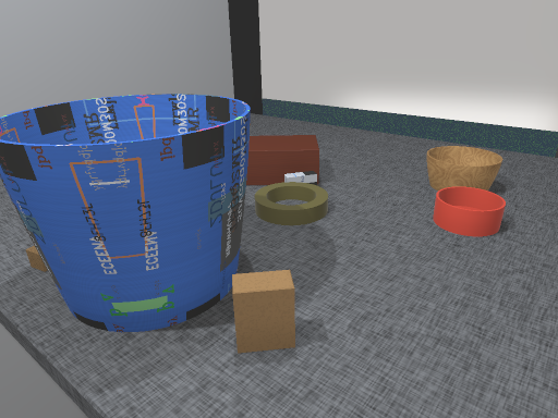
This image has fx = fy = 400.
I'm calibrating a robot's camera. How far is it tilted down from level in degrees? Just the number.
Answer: 24
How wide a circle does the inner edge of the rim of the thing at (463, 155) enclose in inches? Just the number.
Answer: 4
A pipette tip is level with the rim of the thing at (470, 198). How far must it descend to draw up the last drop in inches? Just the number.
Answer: 1
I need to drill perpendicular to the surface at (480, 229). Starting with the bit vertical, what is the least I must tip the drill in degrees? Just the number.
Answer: 89
